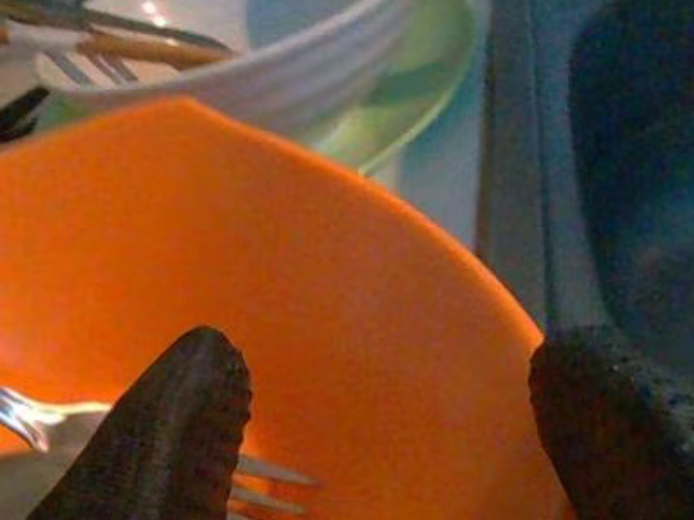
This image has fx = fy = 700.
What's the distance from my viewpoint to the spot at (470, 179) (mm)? 258
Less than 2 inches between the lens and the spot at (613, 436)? No.
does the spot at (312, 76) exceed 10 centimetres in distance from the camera Yes.
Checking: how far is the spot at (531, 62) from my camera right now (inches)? 12.4
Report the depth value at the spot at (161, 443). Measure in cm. 7.2
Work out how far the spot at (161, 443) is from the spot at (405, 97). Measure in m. 0.240
